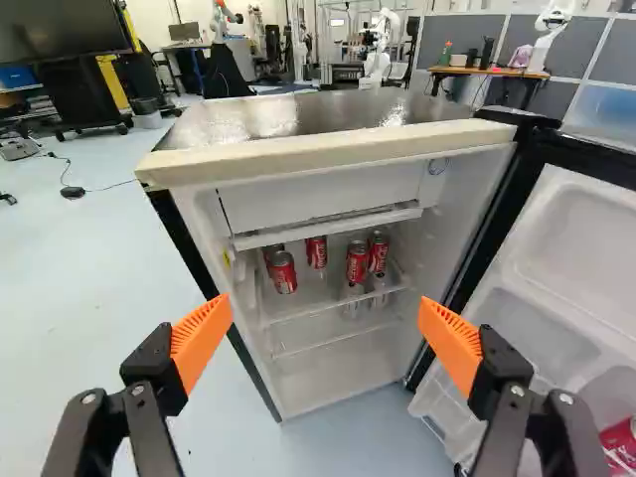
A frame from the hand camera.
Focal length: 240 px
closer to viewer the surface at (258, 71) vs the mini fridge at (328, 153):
The mini fridge at (328, 153)
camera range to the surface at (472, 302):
39 cm
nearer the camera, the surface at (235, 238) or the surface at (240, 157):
The surface at (240, 157)
